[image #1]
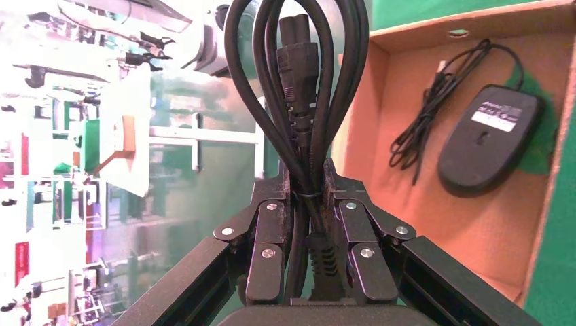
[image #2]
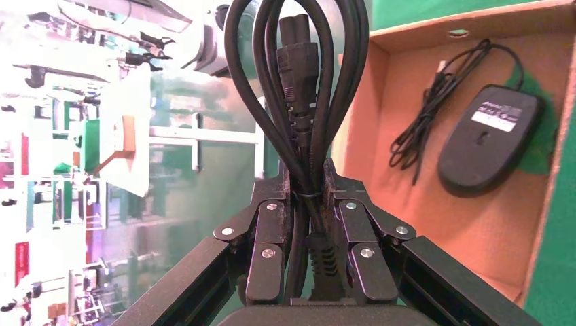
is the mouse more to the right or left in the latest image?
right
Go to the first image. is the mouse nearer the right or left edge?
right
